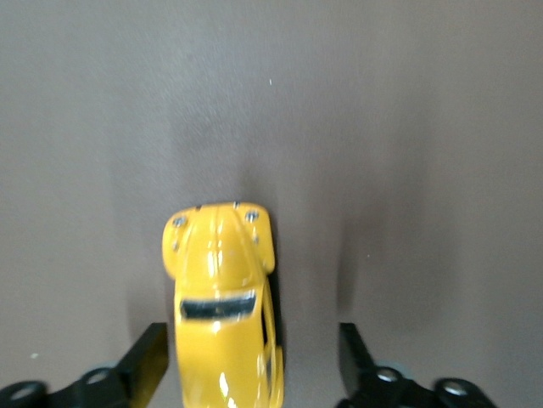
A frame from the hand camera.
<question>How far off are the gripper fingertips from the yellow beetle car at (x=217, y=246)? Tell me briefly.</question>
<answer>Close to 6.2 centimeters.</answer>
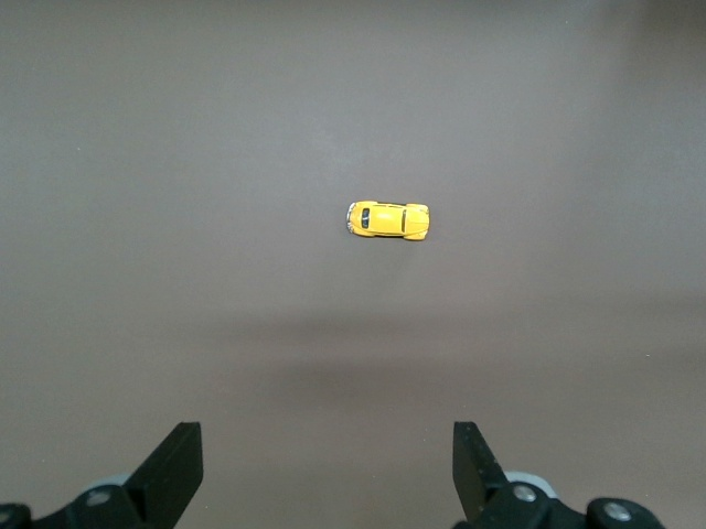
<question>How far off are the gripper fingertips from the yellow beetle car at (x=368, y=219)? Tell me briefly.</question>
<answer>Close to 41.4 centimeters.</answer>
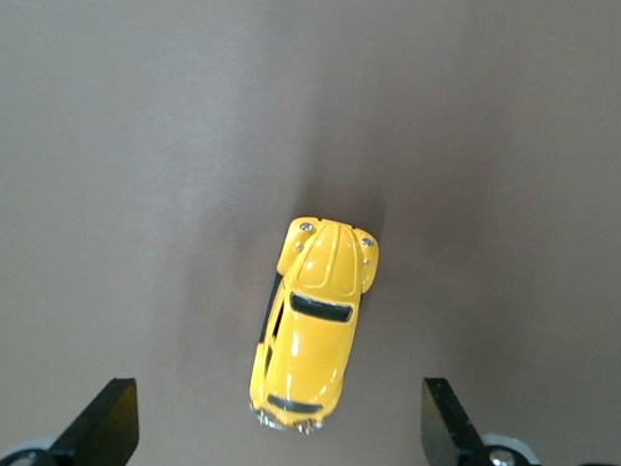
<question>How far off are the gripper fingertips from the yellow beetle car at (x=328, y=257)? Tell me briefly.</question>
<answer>Close to 6.9 centimeters.</answer>
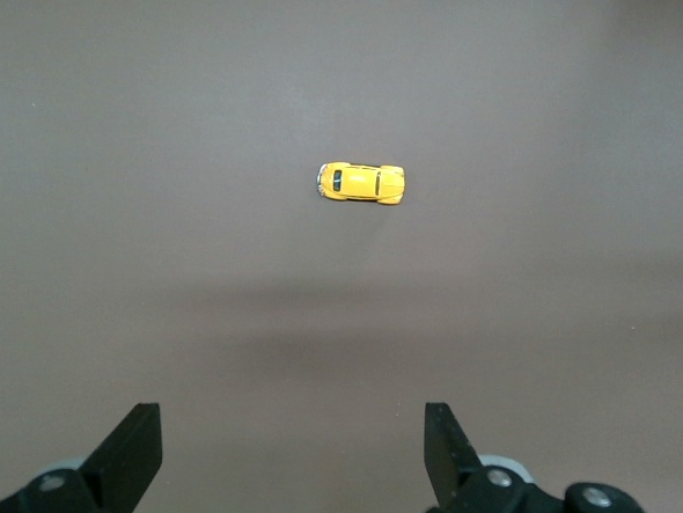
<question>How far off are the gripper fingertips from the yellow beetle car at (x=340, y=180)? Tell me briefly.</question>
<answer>Close to 41.2 centimeters.</answer>
